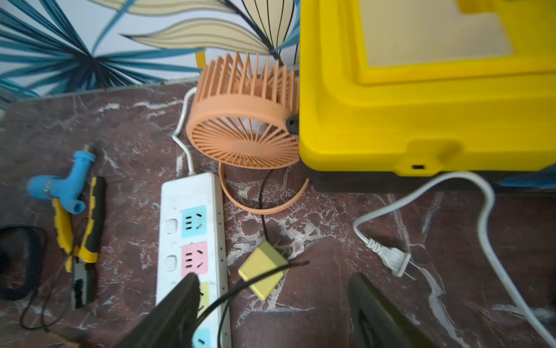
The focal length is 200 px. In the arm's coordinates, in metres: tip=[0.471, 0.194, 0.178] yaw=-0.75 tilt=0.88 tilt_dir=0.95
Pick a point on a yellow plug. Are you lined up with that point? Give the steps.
Yellow plug: pixel (265, 259)
Where the gripper would land, going straight down: (294, 271)
Gap right in the picture ≈ -0.033 m
Gap up in the picture ≈ 0.013 m
Picture right, in the arm's axes = (cos(yaw), sin(yaw)) = (cos(-0.75), sin(-0.75)) = (0.732, -0.682)
Picture up, in the arm's axes = (-sin(yaw), cos(yaw)) = (0.682, 0.732)
Move = gap right × picture right + gap up × picture up = -0.033 × (0.732, -0.682) + 0.013 × (0.682, 0.732) = (-0.015, 0.032) m
Goal = tip + move = (0.471, 0.194) + (-0.015, 0.032) = (0.456, 0.226) m
Distance to move = √((-0.015)² + 0.032²) = 0.035 m
Lined up (within 0.02 m)? 0.035 ≥ 0.02, so no
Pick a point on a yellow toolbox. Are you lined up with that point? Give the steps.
Yellow toolbox: pixel (429, 79)
Where the gripper would land, going straight down: (294, 271)
Gap right in the picture ≈ 0.082 m
Gap up in the picture ≈ 0.089 m
Picture right, in the arm's axes = (cos(yaw), sin(yaw)) = (cos(-0.75), sin(-0.75)) = (0.732, -0.682)
Picture up, in the arm's axes = (-sin(yaw), cos(yaw)) = (0.682, 0.732)
Move = gap right × picture right + gap up × picture up = 0.082 × (0.732, -0.682) + 0.089 × (0.682, 0.732) = (0.121, 0.009) m
Goal = tip + move = (0.471, 0.194) + (0.121, 0.009) = (0.592, 0.203) m
Distance to move = √(0.121² + 0.009²) = 0.121 m
Lined up (within 0.02 m)? 0.121 ≥ 0.02, so no
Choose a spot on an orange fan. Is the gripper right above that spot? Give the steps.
Orange fan: pixel (244, 105)
Where the gripper would land, going straight down: (294, 271)
Gap right in the picture ≈ -0.028 m
Gap up in the picture ≈ 0.118 m
Picture right, in the arm's axes = (cos(yaw), sin(yaw)) = (cos(-0.75), sin(-0.75)) = (0.732, -0.682)
Picture up, in the arm's axes = (-sin(yaw), cos(yaw)) = (0.682, 0.732)
Move = gap right × picture right + gap up × picture up = -0.028 × (0.732, -0.682) + 0.118 × (0.682, 0.732) = (0.060, 0.105) m
Goal = tip + move = (0.471, 0.194) + (0.060, 0.105) = (0.531, 0.299) m
Distance to move = √(0.060² + 0.105²) = 0.121 m
Lined up (within 0.02 m)? 0.121 ≥ 0.02, so no
